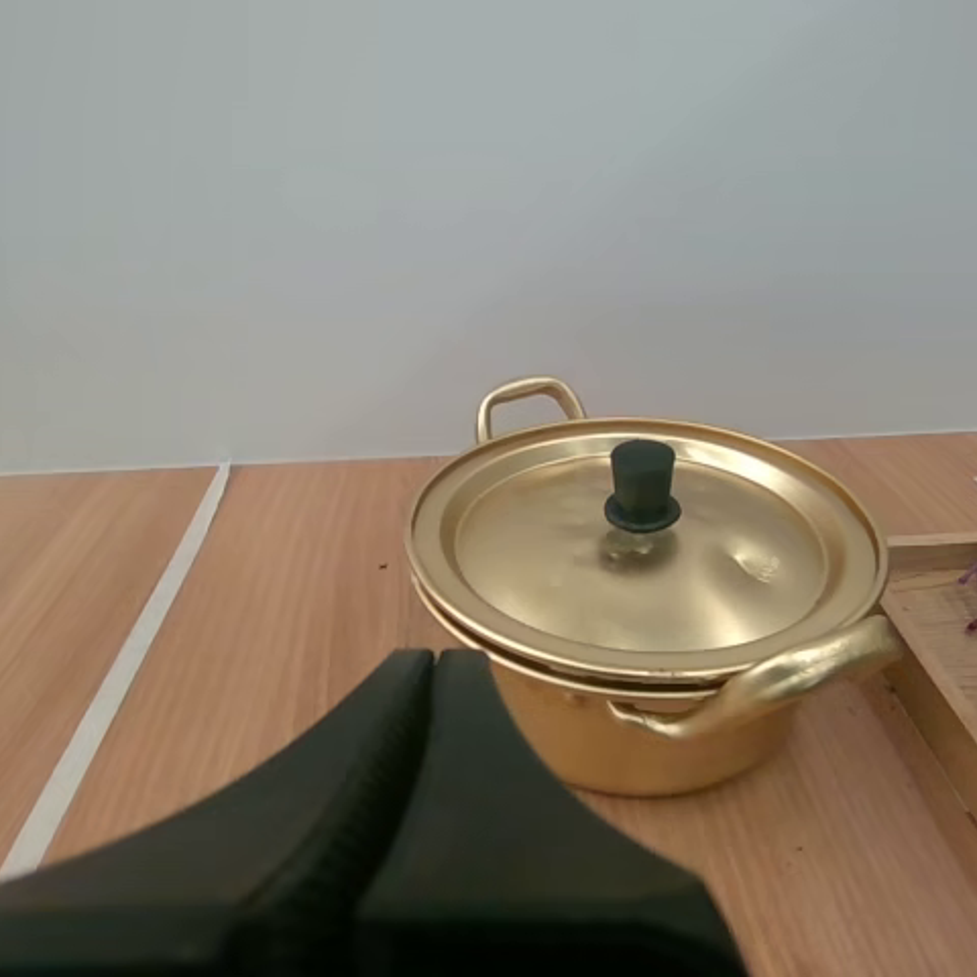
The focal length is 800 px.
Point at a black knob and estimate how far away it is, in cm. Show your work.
Location: (642, 487)
Edges: (642, 440), (642, 532)
Span in the image = 532 - 440 = 92 px
Actual span ≈ 3.2 cm
Depth = focal length × actual span / span in the image = 800 × 3.2 / 92 = 27.8 cm
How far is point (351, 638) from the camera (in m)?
0.352
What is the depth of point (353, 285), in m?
0.444
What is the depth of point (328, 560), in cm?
40.4
